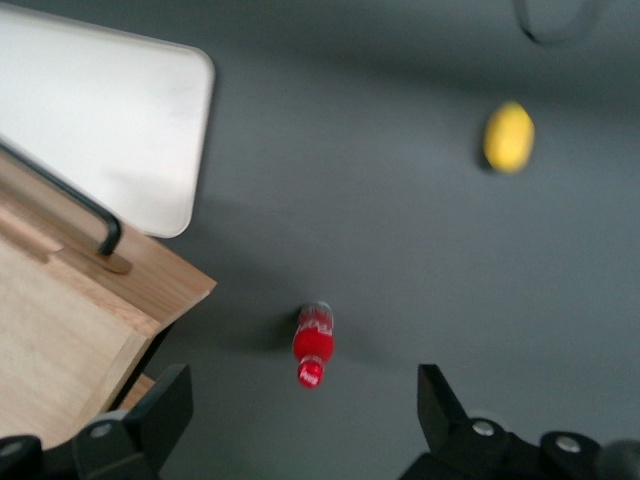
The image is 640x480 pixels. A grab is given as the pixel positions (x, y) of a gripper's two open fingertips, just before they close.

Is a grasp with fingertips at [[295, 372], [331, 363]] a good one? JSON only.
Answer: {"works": true}

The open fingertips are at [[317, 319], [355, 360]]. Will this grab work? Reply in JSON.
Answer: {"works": false, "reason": "misses"}

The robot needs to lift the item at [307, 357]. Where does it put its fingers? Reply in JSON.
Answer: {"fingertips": [[281, 356], [343, 368]]}

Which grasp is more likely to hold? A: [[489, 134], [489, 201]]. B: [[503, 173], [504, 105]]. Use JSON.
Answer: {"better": "B", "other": "finger_hits_object"}

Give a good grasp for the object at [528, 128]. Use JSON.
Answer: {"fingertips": [[481, 131], [531, 144]]}

